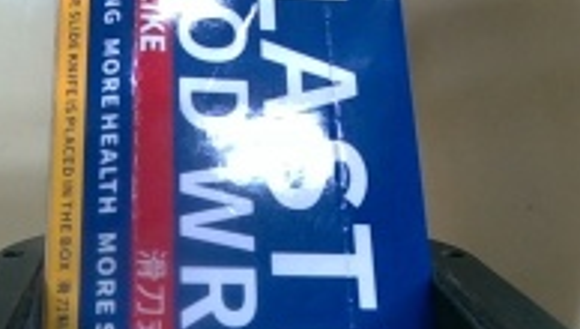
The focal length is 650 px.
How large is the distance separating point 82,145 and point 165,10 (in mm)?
23

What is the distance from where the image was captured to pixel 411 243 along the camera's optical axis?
93 millimetres

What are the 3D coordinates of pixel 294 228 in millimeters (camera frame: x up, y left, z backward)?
(-9, 0, -90)

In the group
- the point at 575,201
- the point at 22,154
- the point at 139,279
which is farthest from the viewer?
the point at 22,154

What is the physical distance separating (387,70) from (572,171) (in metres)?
0.03

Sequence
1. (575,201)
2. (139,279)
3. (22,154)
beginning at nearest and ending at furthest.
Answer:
(139,279) → (575,201) → (22,154)

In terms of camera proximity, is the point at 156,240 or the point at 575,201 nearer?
the point at 156,240

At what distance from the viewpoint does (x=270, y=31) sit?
0.314 ft

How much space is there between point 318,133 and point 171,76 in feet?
0.07

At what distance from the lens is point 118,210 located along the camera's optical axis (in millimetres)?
84

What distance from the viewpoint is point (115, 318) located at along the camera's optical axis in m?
0.08

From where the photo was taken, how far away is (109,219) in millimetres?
84

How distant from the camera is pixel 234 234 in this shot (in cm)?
8.7

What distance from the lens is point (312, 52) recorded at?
0.10 meters

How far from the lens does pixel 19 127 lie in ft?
0.68

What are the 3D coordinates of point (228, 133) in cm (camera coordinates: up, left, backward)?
(0.4, 0.9, -9.1)

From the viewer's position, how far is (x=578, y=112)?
10.8 centimetres

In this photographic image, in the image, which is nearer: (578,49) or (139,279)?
(139,279)

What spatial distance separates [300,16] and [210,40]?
0.01 meters

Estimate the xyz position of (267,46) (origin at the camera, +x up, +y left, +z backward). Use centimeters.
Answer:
(1.6, 0.4, -9.5)

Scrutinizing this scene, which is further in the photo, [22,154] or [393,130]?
[22,154]
